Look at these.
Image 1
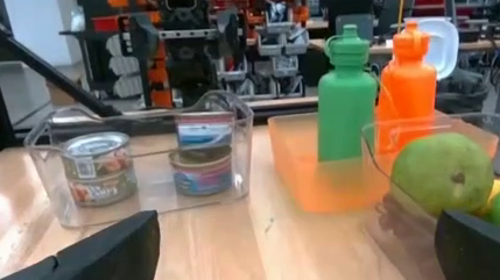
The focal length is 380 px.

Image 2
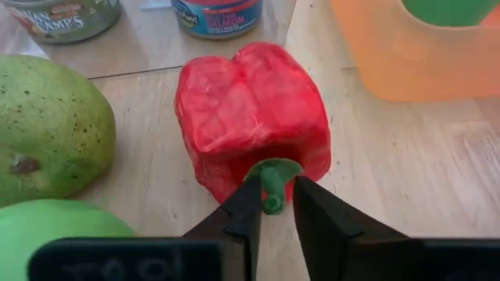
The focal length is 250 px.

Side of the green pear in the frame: left.
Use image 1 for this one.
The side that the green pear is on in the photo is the right.
